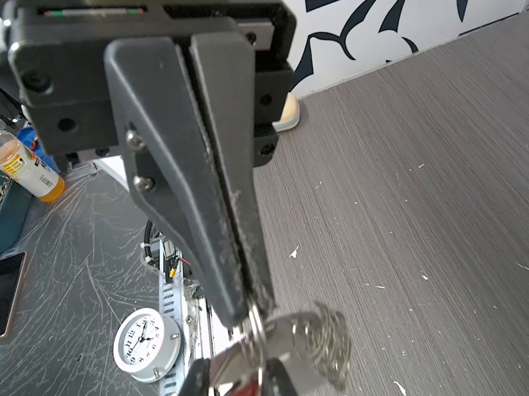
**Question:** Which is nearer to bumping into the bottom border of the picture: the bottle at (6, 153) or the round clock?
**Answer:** the round clock

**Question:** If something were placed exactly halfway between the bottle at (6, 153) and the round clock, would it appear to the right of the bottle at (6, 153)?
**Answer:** yes

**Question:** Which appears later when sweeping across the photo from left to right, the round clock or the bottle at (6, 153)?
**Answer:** the round clock

